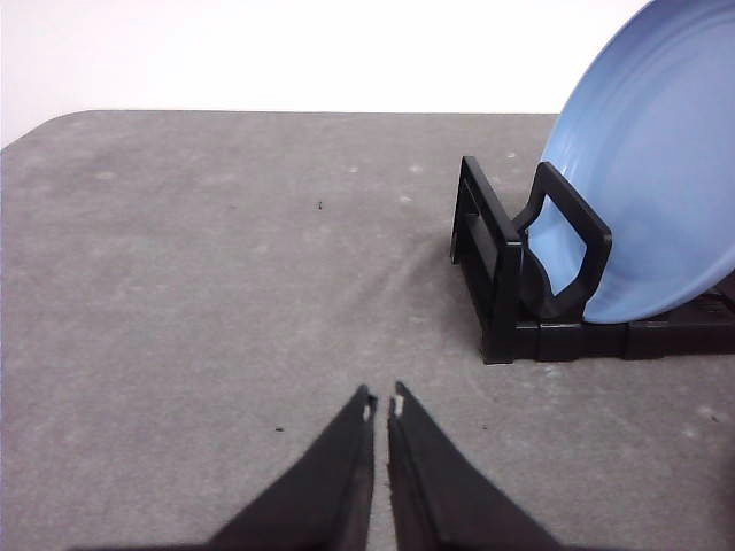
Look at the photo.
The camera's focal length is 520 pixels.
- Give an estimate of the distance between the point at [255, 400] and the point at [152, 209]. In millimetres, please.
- 255 millimeters
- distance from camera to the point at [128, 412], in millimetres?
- 263 millimeters
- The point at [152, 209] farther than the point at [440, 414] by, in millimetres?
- 187 millimeters
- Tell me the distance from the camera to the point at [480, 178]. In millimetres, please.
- 328 millimeters
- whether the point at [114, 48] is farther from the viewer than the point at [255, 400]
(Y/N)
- Y
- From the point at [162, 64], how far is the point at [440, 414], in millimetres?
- 612 millimeters
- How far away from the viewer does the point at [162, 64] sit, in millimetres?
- 669 millimeters
